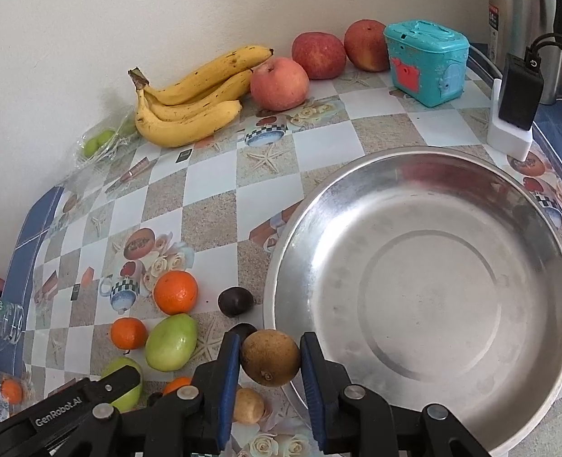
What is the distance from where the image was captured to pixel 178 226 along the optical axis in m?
0.289

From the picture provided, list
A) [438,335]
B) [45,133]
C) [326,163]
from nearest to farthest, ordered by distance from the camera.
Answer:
[438,335] → [326,163] → [45,133]

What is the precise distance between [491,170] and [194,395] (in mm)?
243

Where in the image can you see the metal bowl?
[423, 293]

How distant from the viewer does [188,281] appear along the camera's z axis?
0.222m

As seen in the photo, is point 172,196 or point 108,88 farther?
point 108,88

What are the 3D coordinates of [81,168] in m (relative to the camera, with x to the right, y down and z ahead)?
(-0.325, -0.113, 0.369)

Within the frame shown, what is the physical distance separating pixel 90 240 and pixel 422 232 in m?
0.417

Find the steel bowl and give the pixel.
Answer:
(549, 238)

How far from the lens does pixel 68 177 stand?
0.402 meters

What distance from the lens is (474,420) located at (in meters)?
0.118

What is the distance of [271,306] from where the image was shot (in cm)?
17.7

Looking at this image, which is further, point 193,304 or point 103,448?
point 193,304

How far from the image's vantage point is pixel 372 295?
0.629 feet

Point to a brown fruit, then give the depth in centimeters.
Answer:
[271,358], 10.2 centimeters

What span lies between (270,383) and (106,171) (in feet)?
1.615

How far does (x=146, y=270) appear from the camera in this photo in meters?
0.275

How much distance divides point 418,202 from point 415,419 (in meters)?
0.188

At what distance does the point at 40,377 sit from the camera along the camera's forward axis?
0.254 metres

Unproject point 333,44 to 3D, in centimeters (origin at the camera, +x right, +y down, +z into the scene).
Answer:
(7.1, -24.7, 30.7)
